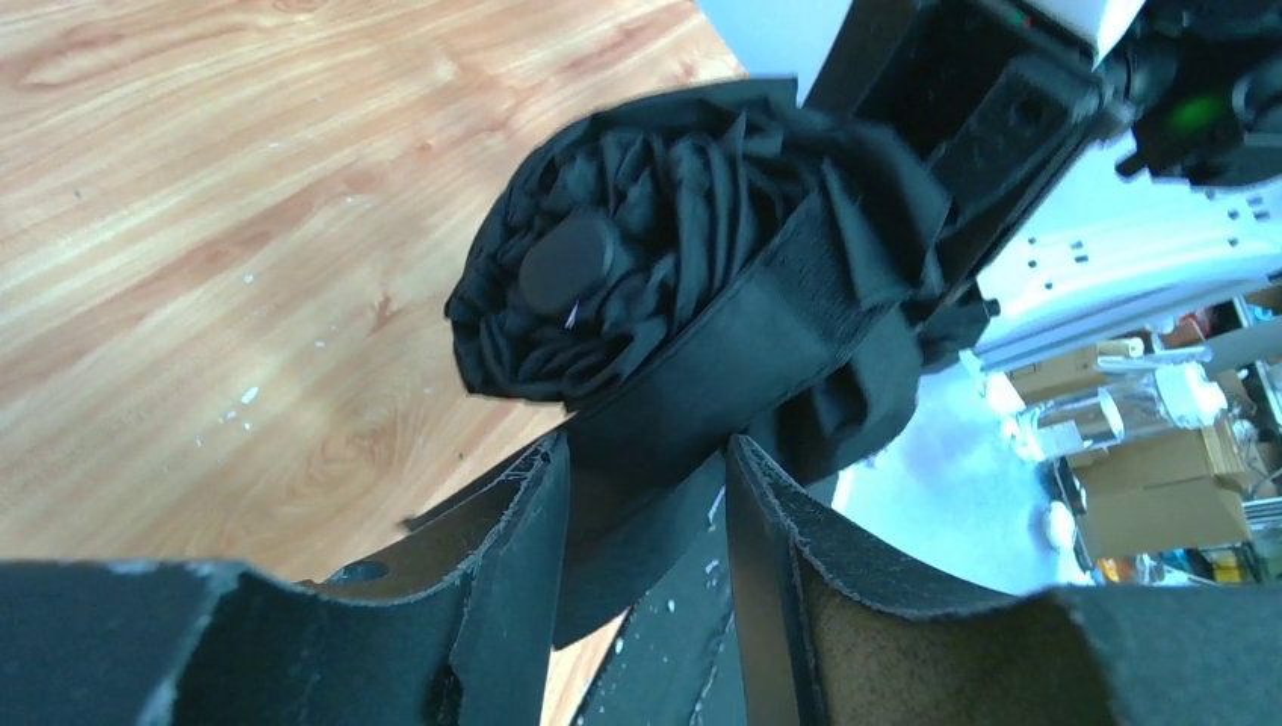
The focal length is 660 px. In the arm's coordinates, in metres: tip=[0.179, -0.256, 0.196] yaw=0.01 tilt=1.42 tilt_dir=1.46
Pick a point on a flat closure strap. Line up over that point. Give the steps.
Flat closure strap: pixel (711, 363)
Where the gripper would land: (646, 445)
Error right in the image ≈ -0.005 m (measured parallel to the ground, though from here the point appears right of the landing spot)
Error up in the image ≈ 0.008 m
Image right, in the arm's axes = (cos(yaw), sin(yaw)) = (cos(0.01), sin(0.01)) = (1.000, 0.010)
Image up, in the arm's axes = (-sin(yaw), cos(yaw)) = (-0.010, 1.000)
Move = error right × image right + error up × image up = -0.005 × (1.000, 0.010) + 0.008 × (-0.010, 1.000) = (-0.005, 0.008) m
New position = tip + move = (0.179, -0.256) + (-0.005, 0.008) = (0.174, -0.248) m
Distance to move = √((-0.005)² + 0.008²) = 0.009 m
Lined up before the move (within 0.02 m)? 0.009 < 0.02, so yes
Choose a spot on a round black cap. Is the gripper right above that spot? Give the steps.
Round black cap: pixel (563, 260)
Where the gripper would land: (646, 445)
Error right in the image ≈ -0.036 m
Error up in the image ≈ 0.025 m
Image right, in the arm's axes = (cos(yaw), sin(yaw)) = (cos(0.01), sin(0.01)) = (1.000, 0.010)
Image up, in the arm's axes = (-sin(yaw), cos(yaw)) = (-0.010, 1.000)
Move = error right × image right + error up × image up = -0.036 × (1.000, 0.010) + 0.025 × (-0.010, 1.000) = (-0.036, 0.025) m
New position = tip + move = (0.179, -0.256) + (-0.036, 0.025) = (0.143, -0.231) m
Distance to move = √((-0.036)² + 0.025²) = 0.044 m
Lined up (within 0.02 m)? 0.044 ≥ 0.02, so no
